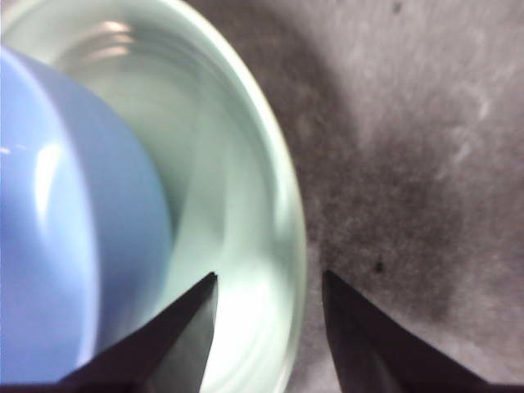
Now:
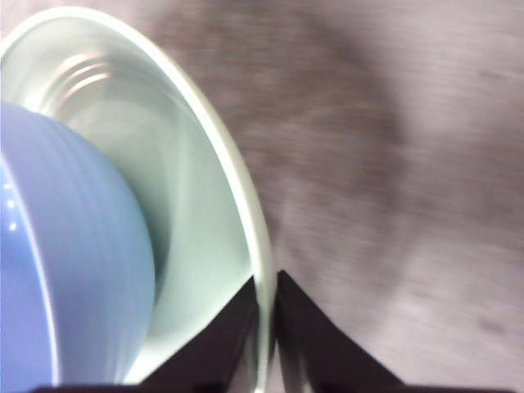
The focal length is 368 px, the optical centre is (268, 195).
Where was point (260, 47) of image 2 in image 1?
out of view
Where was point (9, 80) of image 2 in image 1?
out of view
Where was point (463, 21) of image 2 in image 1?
out of view
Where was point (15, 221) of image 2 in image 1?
out of view
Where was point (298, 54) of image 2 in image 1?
out of view
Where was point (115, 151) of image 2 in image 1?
out of view
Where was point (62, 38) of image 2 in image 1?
out of view
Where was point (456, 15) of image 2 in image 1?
out of view
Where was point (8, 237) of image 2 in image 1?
out of view
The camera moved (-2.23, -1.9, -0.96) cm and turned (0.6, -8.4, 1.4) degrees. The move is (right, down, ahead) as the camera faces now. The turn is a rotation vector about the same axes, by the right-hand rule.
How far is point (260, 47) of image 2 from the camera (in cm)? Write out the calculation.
In image 1: out of view, so can't triangulate
Depth ≈ 16.5 cm
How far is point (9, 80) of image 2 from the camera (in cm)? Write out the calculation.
In image 1: out of view, so can't triangulate
Depth ≈ 16.7 cm
